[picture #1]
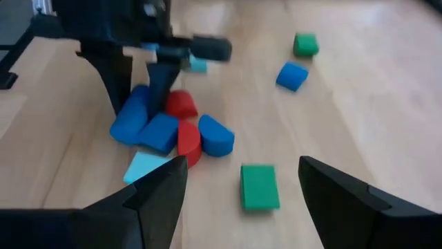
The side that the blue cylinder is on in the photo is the right.
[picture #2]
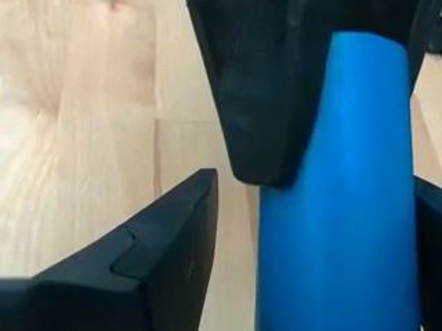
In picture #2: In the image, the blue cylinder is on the right.
